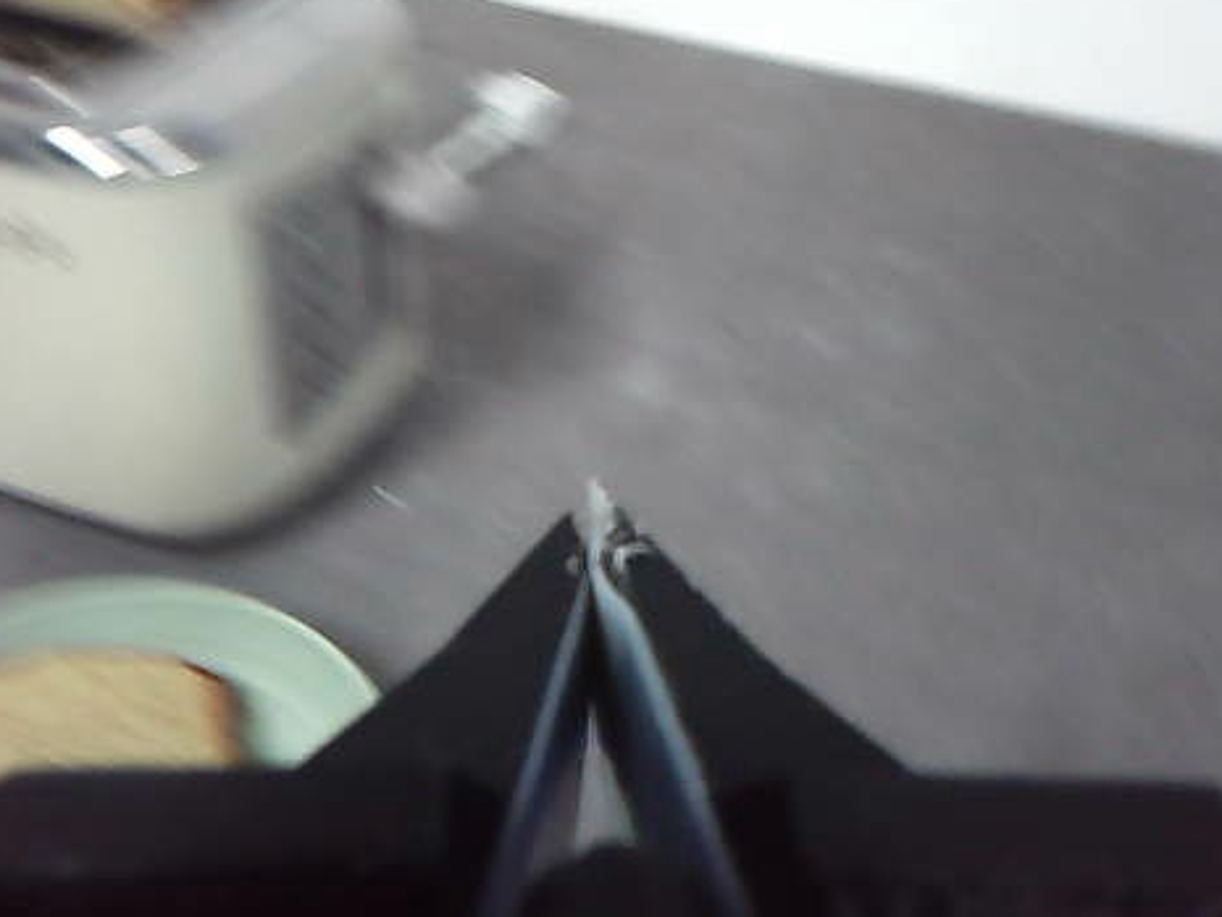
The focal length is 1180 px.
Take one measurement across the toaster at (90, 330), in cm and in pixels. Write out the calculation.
True span ≈ 17.9 cm
Endpoints: (54, 505), (154, 24)
Apparent span = √((154 - 54)² + (505 - 24)²) = 491 px
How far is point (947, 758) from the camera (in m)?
0.391
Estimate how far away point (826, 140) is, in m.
0.710
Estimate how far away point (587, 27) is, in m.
0.830
